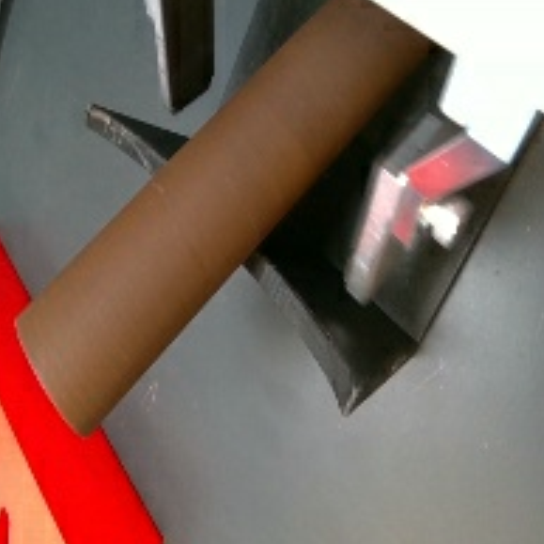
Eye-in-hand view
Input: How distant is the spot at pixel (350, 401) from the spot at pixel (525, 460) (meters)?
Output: 0.09 meters.
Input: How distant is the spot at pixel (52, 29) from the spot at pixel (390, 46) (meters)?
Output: 0.24 meters.
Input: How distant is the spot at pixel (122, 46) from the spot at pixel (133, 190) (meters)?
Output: 0.06 meters.
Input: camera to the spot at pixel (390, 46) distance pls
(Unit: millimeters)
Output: 142 millimeters.
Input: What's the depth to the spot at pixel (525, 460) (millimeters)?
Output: 158 millimeters.
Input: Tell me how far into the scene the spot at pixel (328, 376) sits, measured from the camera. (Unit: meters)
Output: 0.12 meters.
